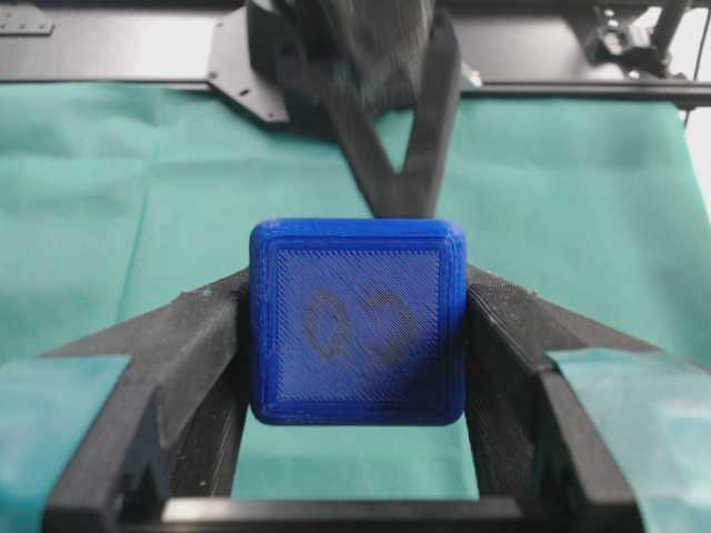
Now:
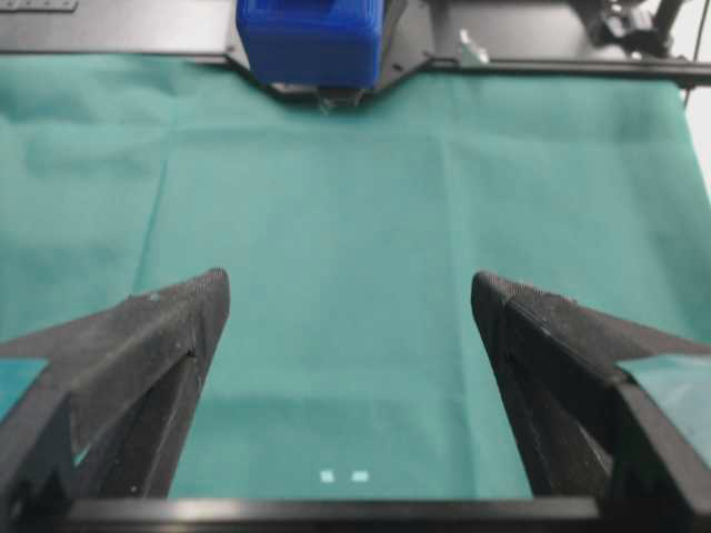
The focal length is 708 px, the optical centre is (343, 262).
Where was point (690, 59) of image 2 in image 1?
[690, 78]
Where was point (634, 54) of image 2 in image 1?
[632, 73]
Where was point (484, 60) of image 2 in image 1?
[477, 83]
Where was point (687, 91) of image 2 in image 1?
[686, 112]
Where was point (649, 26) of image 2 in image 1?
[647, 43]
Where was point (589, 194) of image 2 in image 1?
[586, 225]
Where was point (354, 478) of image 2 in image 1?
out of view
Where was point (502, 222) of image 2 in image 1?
[497, 257]
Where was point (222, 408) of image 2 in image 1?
hidden
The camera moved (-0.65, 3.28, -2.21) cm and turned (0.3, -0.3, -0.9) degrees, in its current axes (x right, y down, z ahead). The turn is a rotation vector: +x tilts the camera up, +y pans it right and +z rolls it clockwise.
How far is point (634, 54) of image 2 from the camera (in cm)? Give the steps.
In image 1: (632, 73)
Lens distortion: small
With the camera's turn undone = (632, 73) rotated by (-0.3, 0.3, 0.9) degrees = (639, 81)
Disparity in y = 81 - 54 = 27 px
Pixels from centre = 81 - 262 = -181 px
Depth = (focal length · move down - pixels from centre · move ahead) / disparity = (708 · 3.28 - (-181) · (-2.21)) / 27 = (2322.24 - 400.01) / 27 = 1922.23 / 27 = 71.2 cm
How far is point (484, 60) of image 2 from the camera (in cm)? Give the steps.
In image 1: (477, 83)
Lens distortion: small
With the camera's turn undone = (477, 83) rotated by (-0.3, 0.3, 0.9) degrees = (483, 89)
Disparity in y = 89 - 60 = 29 px
Pixels from centre = 89 - 262 = -173 px
Depth = (focal length · move down - pixels from centre · move ahead) / disparity = (708 · 3.28 - (-173) · (-2.21)) / 29 = (2322.24 - 382.33) / 29 = 1939.91 / 29 = 66.9 cm
